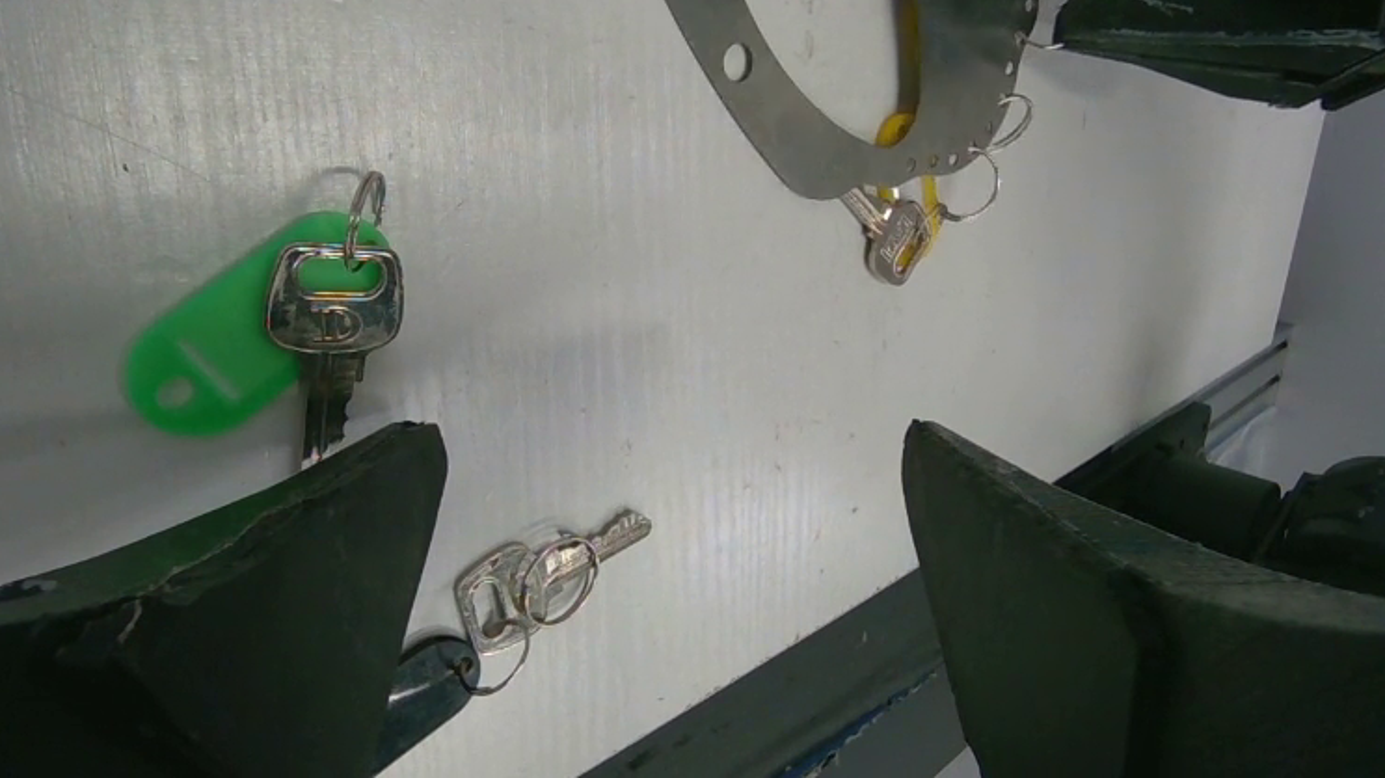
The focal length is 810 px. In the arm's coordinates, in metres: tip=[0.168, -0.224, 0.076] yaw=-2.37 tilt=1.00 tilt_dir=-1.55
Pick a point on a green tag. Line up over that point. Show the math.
Green tag: pixel (213, 369)
Spot straight below the gripper: (519, 390)
Error right in the image ≈ -0.060 m
Error up in the image ≈ 0.015 m
Image right, in the arm's axes = (cos(yaw), sin(yaw)) = (cos(-2.37), sin(-2.37)) = (-0.717, -0.697)
Image up, in the arm's axes = (-sin(yaw), cos(yaw)) = (0.697, -0.717)
Move = error right · image right + error up · image up = -0.060 · (-0.717, -0.697) + 0.015 · (0.697, -0.717) = (0.053, 0.031) m
Goal = tip + move = (0.168, -0.224) + (0.053, 0.031) = (0.221, -0.193) m
Length of the move = √(0.053² + 0.031²) = 0.061 m
Already lined up (within 0.02 m)? 0.061 ≥ 0.02, so no
